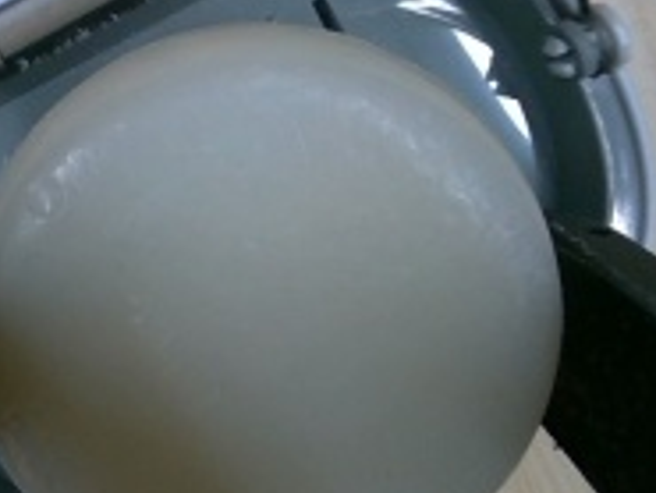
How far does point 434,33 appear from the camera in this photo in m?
0.14

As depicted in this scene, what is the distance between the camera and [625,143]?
13.1 centimetres

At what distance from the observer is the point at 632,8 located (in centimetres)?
17.0

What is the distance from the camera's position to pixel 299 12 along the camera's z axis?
14.0 cm
